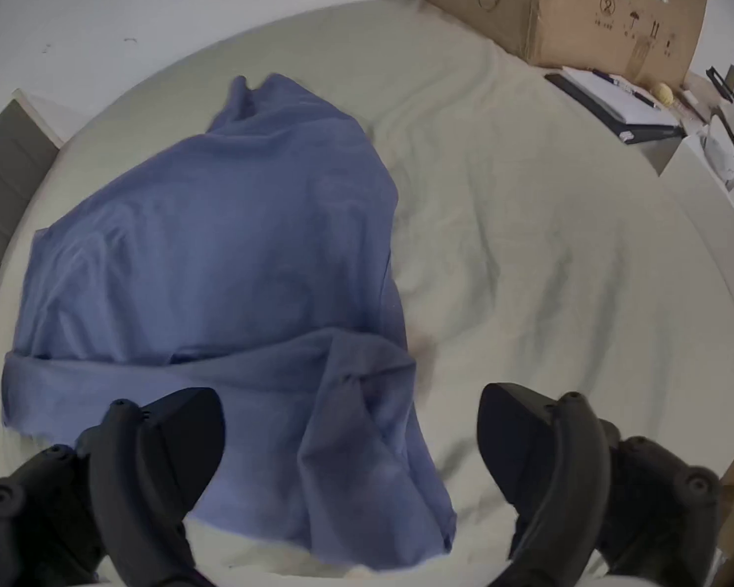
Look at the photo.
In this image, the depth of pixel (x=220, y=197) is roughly 9 inches.
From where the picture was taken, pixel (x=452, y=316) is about 7 inches away.
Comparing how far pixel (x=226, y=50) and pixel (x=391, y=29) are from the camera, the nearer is pixel (x=391, y=29).
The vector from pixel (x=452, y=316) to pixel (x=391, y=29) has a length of 21 inches.
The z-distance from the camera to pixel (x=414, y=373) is 6 inches.
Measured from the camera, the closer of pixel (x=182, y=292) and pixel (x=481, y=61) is pixel (x=182, y=292).
